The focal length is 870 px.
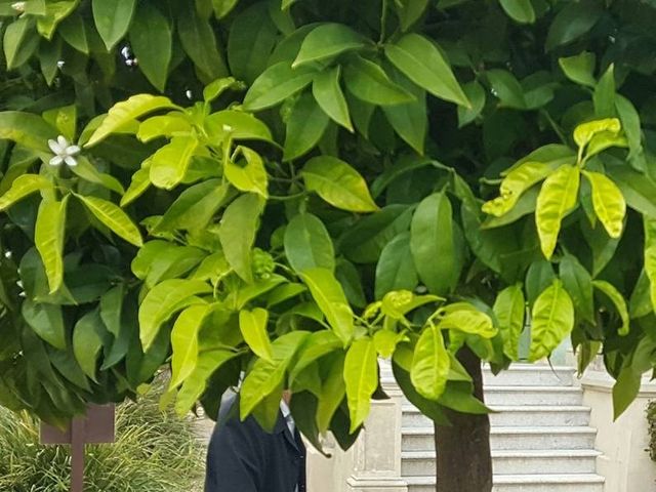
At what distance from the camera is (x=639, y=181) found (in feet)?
1.74

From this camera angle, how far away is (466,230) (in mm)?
565

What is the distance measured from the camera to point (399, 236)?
57cm

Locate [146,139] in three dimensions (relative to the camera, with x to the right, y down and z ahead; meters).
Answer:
(-0.11, -0.06, 0.52)

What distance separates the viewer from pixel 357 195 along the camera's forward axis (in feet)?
1.86

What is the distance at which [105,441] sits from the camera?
7.83 ft

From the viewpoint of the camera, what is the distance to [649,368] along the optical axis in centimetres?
63

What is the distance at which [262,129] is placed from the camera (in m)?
0.56

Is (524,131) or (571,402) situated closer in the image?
(524,131)

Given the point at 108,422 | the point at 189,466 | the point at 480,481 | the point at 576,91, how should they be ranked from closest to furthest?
the point at 576,91 < the point at 480,481 < the point at 108,422 < the point at 189,466

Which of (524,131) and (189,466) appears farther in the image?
(189,466)

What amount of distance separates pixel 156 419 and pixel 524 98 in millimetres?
4368

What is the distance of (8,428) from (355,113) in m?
3.98

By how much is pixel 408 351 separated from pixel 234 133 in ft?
0.56

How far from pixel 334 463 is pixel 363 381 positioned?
4180 mm

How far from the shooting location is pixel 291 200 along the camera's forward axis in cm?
60

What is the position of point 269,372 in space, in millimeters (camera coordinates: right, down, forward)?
(-34, 73, 505)

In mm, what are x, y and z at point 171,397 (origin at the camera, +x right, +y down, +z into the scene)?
(-115, 112, 644)

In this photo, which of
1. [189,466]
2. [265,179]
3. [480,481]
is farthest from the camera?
[189,466]

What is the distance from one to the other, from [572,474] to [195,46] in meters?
4.34

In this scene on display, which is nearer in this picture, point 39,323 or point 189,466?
point 39,323

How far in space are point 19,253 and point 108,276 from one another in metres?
0.08

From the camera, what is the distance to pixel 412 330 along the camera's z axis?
535 millimetres
